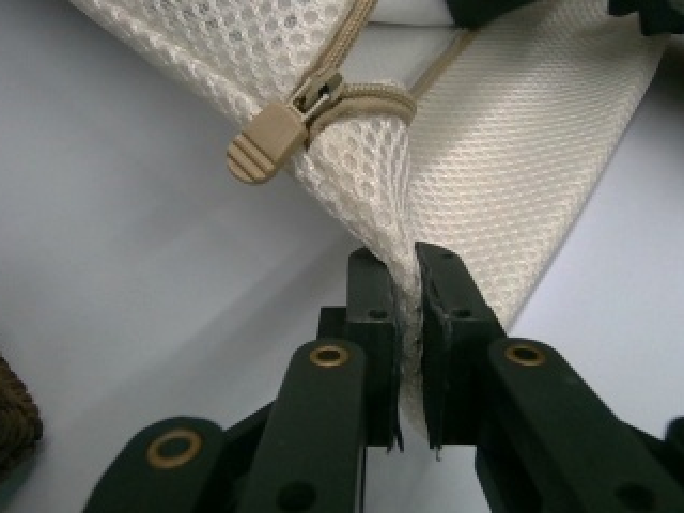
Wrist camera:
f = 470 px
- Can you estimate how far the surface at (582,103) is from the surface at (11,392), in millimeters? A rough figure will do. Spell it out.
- two hundred millimetres
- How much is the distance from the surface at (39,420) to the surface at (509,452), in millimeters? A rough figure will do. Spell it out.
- ninety-seven millimetres
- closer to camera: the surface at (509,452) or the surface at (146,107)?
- the surface at (509,452)
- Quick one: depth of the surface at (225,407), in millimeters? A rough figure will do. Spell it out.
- one hundred thirteen millimetres
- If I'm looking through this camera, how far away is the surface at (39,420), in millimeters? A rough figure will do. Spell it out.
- one hundred one millimetres
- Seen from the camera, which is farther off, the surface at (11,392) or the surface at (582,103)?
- the surface at (582,103)
